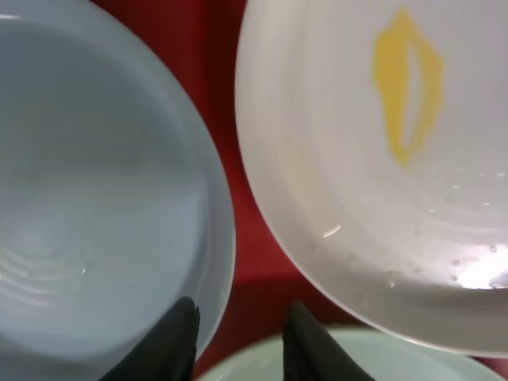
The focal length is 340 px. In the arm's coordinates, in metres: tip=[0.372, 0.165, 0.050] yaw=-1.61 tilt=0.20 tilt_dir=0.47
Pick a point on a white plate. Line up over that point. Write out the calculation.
White plate: at (427, 231)
Spot straight below the gripper: (250, 238)
Error right in the image: about 0.071 m
Error up in the image: about 0.008 m
Image right, in the arm's axes = (cos(yaw), sin(yaw)) = (cos(-1.61), sin(-1.61)) = (-0.039, -0.999)
Image up, in the arm's axes = (-sin(yaw), cos(yaw)) = (0.999, -0.039)
Move = error right * image right + error up * image up = 0.071 * (-0.039, -0.999) + 0.008 * (0.999, -0.039) = (0.005, -0.071) m
Goal = tip + move = (0.372, 0.165) + (0.005, -0.071) = (0.377, 0.094) m
Length of the move = sqrt(0.005^2 + (-0.071)^2) = 0.071 m
Lined up already (within 0.02 m)? 0.071 >= 0.02, so no
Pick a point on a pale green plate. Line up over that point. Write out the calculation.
Pale green plate: at (394, 360)
Spot straight below the gripper: (250, 238)
Error right in the image: about 0.067 m
Error up in the image: about -0.056 m
Image right, in the arm's axes = (cos(yaw), sin(yaw)) = (cos(-1.61), sin(-1.61)) = (-0.039, -0.999)
Image up, in the arm's axes = (-sin(yaw), cos(yaw)) = (0.999, -0.039)
Move = error right * image right + error up * image up = 0.067 * (-0.039, -0.999) + (-0.056) * (0.999, -0.039) = (-0.059, -0.065) m
Goal = tip + move = (0.372, 0.165) + (-0.059, -0.065) = (0.313, 0.100) m
Length of the move = sqrt((-0.059)^2 + (-0.065)^2) = 0.088 m
Lined up already (within 0.02 m)? 0.088 >= 0.02, so no
